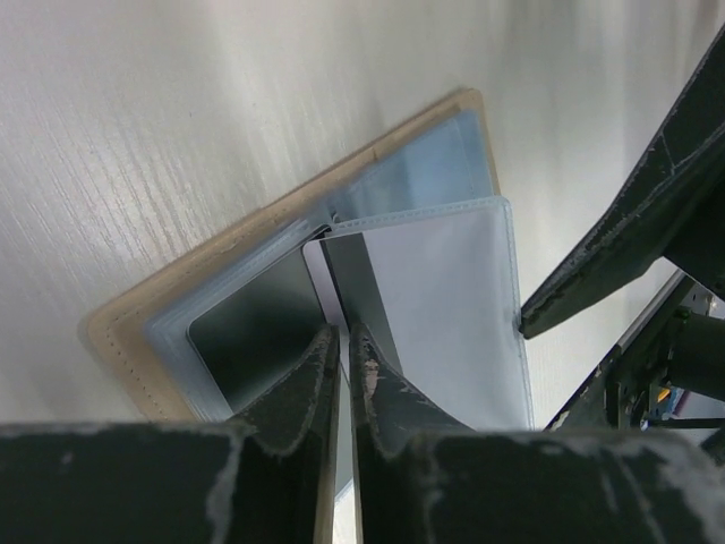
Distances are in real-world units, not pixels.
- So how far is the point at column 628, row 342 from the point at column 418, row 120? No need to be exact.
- 28 centimeters
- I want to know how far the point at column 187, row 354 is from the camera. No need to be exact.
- 12 centimeters
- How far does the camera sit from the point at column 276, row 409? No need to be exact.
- 8 centimeters
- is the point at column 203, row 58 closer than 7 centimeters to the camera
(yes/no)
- no
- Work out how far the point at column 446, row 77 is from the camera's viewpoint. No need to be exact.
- 18 centimeters
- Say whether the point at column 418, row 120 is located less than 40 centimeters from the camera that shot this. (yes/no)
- yes
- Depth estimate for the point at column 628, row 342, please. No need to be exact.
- 37 centimeters
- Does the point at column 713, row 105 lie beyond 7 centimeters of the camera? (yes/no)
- yes
